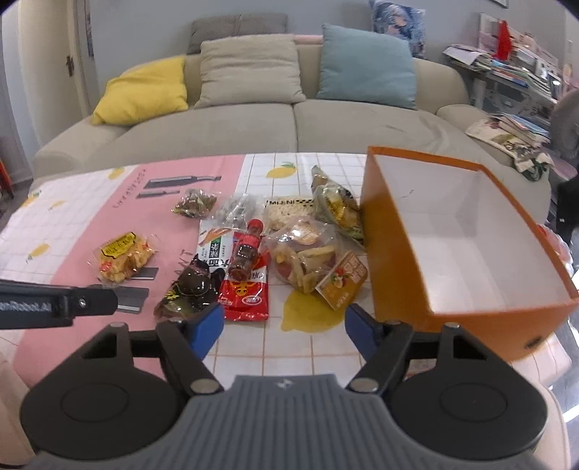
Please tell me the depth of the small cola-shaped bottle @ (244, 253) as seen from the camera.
322 mm.
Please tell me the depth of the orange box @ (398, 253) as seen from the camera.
230 mm.
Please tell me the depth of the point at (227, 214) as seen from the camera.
400 mm.
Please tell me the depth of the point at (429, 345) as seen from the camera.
78 mm.
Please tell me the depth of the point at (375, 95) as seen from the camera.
981 mm.
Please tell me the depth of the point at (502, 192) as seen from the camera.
301 mm.
